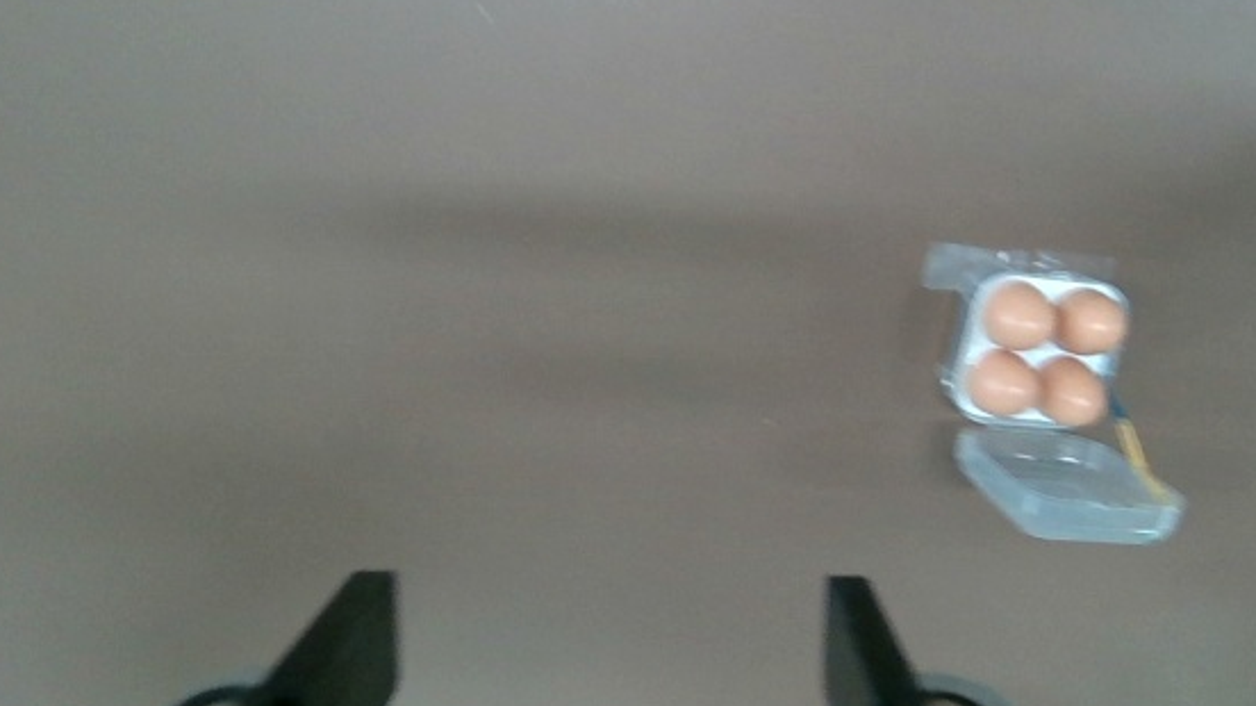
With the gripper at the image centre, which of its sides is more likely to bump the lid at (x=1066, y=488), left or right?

Right

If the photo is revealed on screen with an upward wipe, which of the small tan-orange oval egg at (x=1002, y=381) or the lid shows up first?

The lid

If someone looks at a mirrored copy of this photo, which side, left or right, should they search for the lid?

Left

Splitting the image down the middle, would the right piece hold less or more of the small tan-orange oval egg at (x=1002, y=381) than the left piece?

More

